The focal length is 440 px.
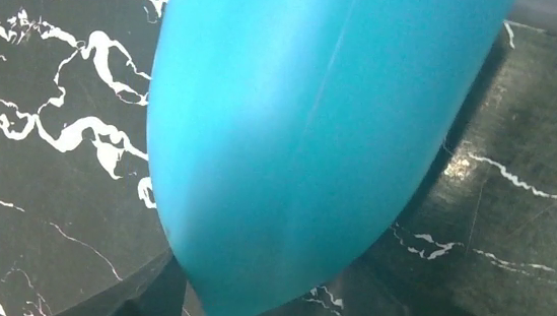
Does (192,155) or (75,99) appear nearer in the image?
(192,155)

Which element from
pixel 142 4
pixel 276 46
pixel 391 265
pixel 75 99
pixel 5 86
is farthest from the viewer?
pixel 5 86

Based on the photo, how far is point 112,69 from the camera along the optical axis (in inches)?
8.19

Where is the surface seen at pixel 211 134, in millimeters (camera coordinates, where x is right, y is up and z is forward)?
(-16, 5, 106)

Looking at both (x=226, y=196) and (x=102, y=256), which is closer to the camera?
(x=226, y=196)

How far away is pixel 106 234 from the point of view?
0.215 m

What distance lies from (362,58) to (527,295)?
0.314ft

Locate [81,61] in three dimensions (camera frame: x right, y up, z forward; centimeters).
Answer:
(-9.6, 4.7, 21.7)

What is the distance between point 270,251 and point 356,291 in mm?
28

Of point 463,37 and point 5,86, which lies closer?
point 463,37

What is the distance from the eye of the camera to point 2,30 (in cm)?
24.2

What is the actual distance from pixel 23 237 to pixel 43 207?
26 millimetres

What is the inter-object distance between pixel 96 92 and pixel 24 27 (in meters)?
0.063

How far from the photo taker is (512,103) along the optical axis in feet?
0.450

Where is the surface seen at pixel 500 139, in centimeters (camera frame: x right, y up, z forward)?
(6.9, 0.6, 13.9)

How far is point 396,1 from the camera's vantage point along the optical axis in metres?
0.097

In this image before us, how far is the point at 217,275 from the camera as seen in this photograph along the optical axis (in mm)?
120

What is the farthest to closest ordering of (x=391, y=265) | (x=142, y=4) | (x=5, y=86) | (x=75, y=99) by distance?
(x=5, y=86)
(x=75, y=99)
(x=142, y=4)
(x=391, y=265)

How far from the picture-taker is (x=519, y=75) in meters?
0.136

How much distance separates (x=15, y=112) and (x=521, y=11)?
9.53 inches

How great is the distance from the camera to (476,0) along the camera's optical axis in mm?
106

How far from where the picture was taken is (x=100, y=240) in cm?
21.7

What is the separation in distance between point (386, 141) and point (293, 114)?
25mm
